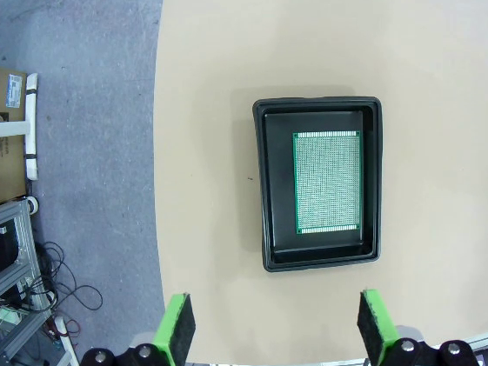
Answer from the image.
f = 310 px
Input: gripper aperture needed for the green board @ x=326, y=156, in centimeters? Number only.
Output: 7.9
